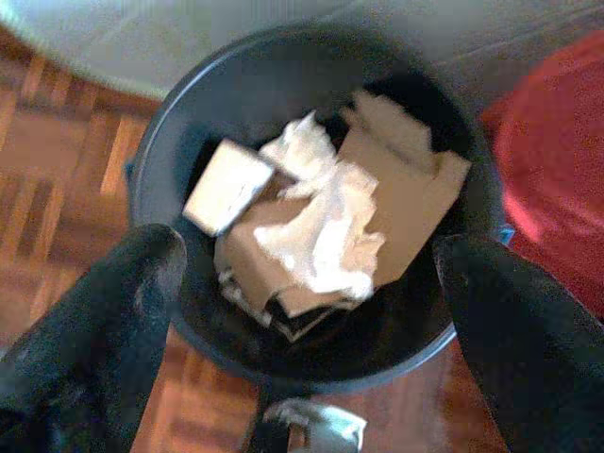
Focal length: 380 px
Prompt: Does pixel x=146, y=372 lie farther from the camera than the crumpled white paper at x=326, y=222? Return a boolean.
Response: false

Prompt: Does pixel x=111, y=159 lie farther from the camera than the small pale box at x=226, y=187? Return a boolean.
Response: true

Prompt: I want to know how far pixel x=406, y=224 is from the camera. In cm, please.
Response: about 34cm

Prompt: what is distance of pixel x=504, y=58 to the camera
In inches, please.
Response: about 13in

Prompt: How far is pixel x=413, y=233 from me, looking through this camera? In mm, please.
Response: about 339mm

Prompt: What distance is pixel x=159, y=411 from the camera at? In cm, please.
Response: about 53cm

